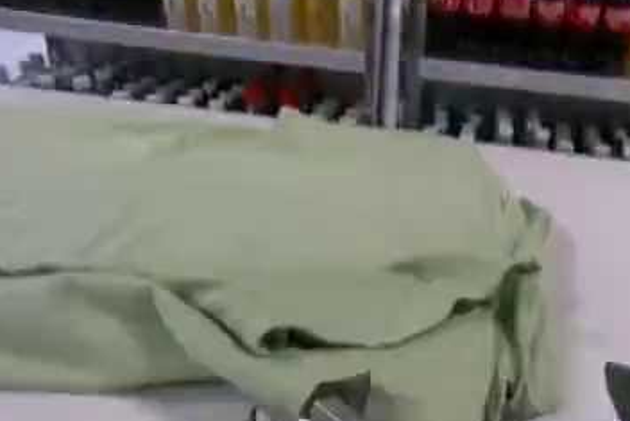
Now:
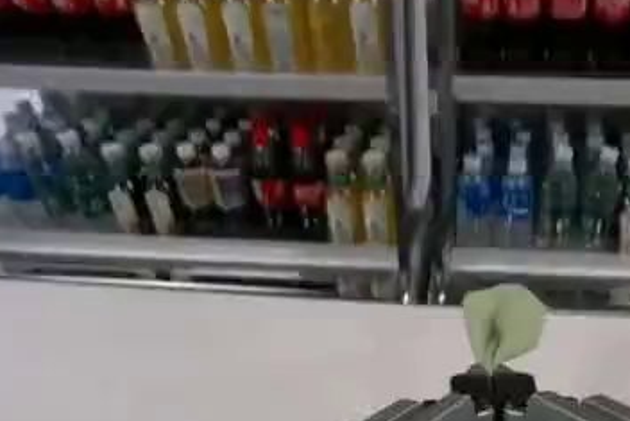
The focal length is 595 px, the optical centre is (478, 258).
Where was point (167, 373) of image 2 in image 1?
[225, 139]
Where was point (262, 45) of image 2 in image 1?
[263, 17]
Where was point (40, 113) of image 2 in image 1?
[53, 64]
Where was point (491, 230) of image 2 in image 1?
hidden
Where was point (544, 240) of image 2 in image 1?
hidden
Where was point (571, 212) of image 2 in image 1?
hidden
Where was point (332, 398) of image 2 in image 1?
[328, 156]
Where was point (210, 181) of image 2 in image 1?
hidden
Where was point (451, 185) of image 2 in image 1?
hidden
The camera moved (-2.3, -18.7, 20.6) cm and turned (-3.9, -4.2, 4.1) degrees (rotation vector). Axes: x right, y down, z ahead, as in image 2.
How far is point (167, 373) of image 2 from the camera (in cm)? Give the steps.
Match in image 1: (225, 139)
Lens distortion: small
With the camera's turn undone = (225, 139) rotated by (3.9, 4.2, -4.1) degrees = (263, 117)
Disparity in y = 117 - 373 = -256 px
Pixels from centre = 117 - 258 = -141 px
Depth = (focal length * move down - pixels from centre * move ahead) / disparity = (595 * (-18.7) - (-141) * 20.6) / (-256) = (-11126.5 - (-2904.6)) / (-256) = -8221.9 / (-256) = 32.1 cm
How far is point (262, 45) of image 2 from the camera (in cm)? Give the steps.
Match in image 1: (263, 17)
Lens distortion: small
With the camera's turn undone = (263, 17) rotated by (3.9, 4.2, -4.1) degrees = (288, -10)
Disparity in y = -10 - 45 = -55 px
Pixels from centre = -10 - 258 = -268 px
Depth = (focal length * move down - pixels from centre * move ahead) / disparity = (595 * (-18.7) - (-268) * 20.6) / (-55) = (-11126.5 - (-5520.8)) / (-55) = -5605.7 / (-55) = 101.9 cm
